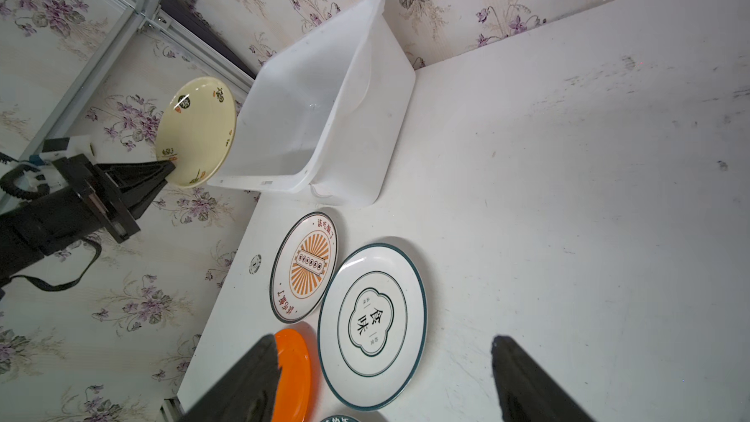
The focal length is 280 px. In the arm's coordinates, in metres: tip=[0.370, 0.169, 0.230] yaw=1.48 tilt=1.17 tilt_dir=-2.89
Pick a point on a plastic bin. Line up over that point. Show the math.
Plastic bin: pixel (353, 111)
Where the gripper would land: (542, 370)
Error right in the image ≈ -0.125 m
Error up in the image ≈ 0.283 m
Image right, in the arm's axes = (cos(yaw), sin(yaw)) = (cos(1.48), sin(1.48)) = (0.091, 0.996)
Image up, in the arm's axes = (-sin(yaw), cos(yaw)) = (-0.996, 0.091)
Move = error right * image right + error up * image up = -0.125 * (0.091, 0.996) + 0.283 * (-0.996, 0.091) = (-0.293, -0.099) m
Target = tip + move = (0.370, 0.169) + (-0.293, -0.099) = (0.077, 0.070) m
Distance to move = sqrt((-0.293)^2 + (-0.099)^2) = 0.309 m
Lined up to begin with (within 0.02 m)? 0.309 >= 0.02, so no
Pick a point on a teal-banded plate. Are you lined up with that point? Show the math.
Teal-banded plate: pixel (372, 319)
Where the gripper would land: (542, 370)
Error right in the image ≈ -0.186 m
Error up in the image ≈ 0.059 m
Image right, in the arm's axes = (cos(yaw), sin(yaw)) = (cos(1.48), sin(1.48)) = (0.091, 0.996)
Image up, in the arm's axes = (-sin(yaw), cos(yaw)) = (-0.996, 0.091)
Move = error right * image right + error up * image up = -0.186 * (0.091, 0.996) + 0.059 * (-0.996, 0.091) = (-0.076, -0.180) m
Target = tip + move = (0.370, 0.169) + (-0.076, -0.180) = (0.294, -0.011) m
Distance to move = sqrt((-0.076)^2 + (-0.180)^2) = 0.195 m
Lined up (within 0.02 m)? 0.195 >= 0.02, so no
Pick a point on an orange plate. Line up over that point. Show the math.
Orange plate: pixel (291, 401)
Where the gripper would land: (542, 370)
Error right in the image ≈ -0.339 m
Error up in the image ≈ -0.024 m
Image right, in the arm's axes = (cos(yaw), sin(yaw)) = (cos(1.48), sin(1.48)) = (0.091, 0.996)
Image up, in the arm's axes = (-sin(yaw), cos(yaw)) = (-0.996, 0.091)
Move = error right * image right + error up * image up = -0.339 * (0.091, 0.996) + (-0.024) * (-0.996, 0.091) = (-0.007, -0.340) m
Target = tip + move = (0.370, 0.169) + (-0.007, -0.340) = (0.363, -0.171) m
Distance to move = sqrt((-0.007)^2 + (-0.340)^2) = 0.340 m
Lined up to begin with (within 0.02 m)? 0.340 >= 0.02, so no
